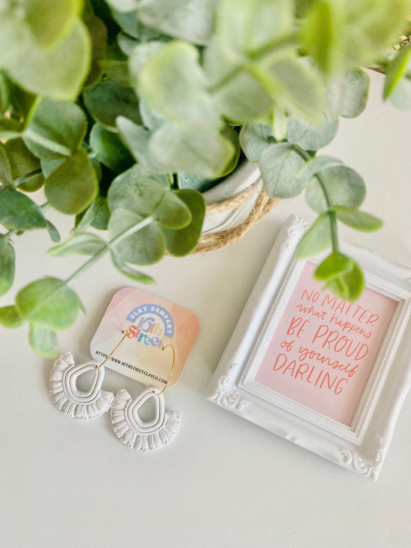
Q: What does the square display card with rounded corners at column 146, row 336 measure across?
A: 65 mm
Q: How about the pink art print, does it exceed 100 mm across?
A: no
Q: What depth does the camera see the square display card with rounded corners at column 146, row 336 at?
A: 404 mm
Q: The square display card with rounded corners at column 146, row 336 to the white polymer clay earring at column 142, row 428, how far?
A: 61 mm
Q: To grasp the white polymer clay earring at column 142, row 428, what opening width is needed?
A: 47 mm
